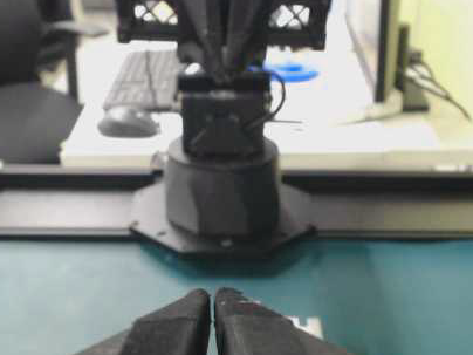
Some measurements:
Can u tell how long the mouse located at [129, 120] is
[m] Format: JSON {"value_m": 0.075}
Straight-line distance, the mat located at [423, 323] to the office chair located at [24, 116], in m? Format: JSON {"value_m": 1.371}
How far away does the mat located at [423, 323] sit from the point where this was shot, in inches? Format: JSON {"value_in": 23.5}
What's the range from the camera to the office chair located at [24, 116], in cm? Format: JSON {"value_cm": 174.2}
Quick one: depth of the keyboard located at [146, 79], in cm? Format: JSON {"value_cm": 125.4}
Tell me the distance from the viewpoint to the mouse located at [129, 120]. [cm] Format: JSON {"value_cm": 103.8}
